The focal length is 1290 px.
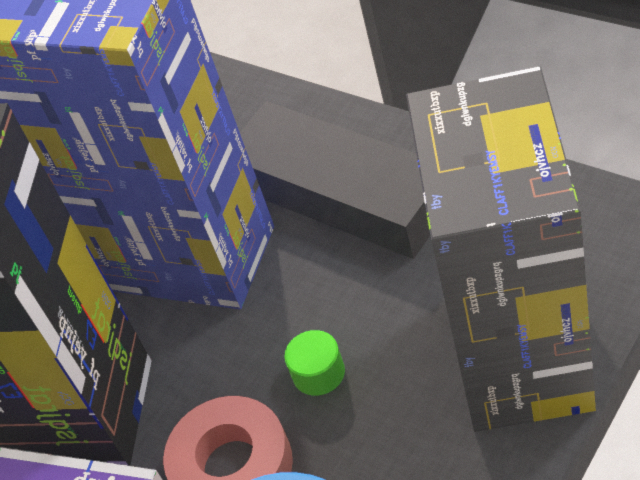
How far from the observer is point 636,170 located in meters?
1.62

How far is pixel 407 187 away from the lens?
76.2 centimetres

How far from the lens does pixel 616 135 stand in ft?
5.47

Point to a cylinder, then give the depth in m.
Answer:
[314, 362], 0.709 m

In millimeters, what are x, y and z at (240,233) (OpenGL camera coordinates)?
(-47, 4, -756)

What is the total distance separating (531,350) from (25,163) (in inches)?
10.20

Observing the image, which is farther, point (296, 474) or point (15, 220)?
point (15, 220)

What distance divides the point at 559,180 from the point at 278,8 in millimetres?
1441

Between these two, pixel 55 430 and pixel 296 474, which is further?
pixel 55 430

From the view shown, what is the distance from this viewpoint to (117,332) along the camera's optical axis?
2.328 ft

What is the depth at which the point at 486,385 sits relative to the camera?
0.65m

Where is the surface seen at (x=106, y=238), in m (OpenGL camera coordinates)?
(-0.124, 0.001, -0.750)

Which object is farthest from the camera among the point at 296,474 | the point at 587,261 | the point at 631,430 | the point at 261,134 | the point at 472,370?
the point at 631,430

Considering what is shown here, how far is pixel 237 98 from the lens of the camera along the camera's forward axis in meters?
0.88

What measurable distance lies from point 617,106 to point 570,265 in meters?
1.17

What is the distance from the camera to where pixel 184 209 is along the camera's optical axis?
2.299 feet

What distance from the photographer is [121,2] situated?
63.0cm

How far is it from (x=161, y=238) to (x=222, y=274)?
41 millimetres
